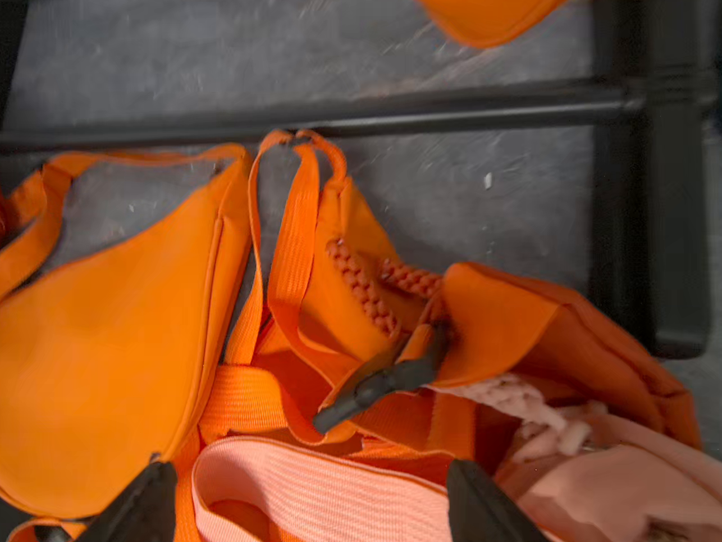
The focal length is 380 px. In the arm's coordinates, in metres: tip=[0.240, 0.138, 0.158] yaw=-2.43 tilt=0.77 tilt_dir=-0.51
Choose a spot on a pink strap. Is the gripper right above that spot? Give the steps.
Pink strap: pixel (359, 511)
Going straight down, the gripper lands at: (369, 433)
Gap right in the picture ≈ -0.009 m
Gap up in the picture ≈ -0.035 m
Picture right, in the arm's axes = (cos(yaw), sin(yaw)) = (cos(-2.43), sin(-2.43)) = (-0.757, -0.653)
Picture up, in the arm's axes = (-sin(yaw), cos(yaw)) = (0.653, -0.757)
Move = gap right × picture right + gap up × picture up = -0.009 × (-0.757, -0.653) + (-0.035) × (0.653, -0.757) = (-0.016, 0.032) m
New position = tip + move = (0.240, 0.138) + (-0.016, 0.032) = (0.224, 0.170) m
Distance to move = √((-0.016)² + 0.032²) = 0.036 m
Lined up (within 0.02 m)? 0.036 ≥ 0.02, so no
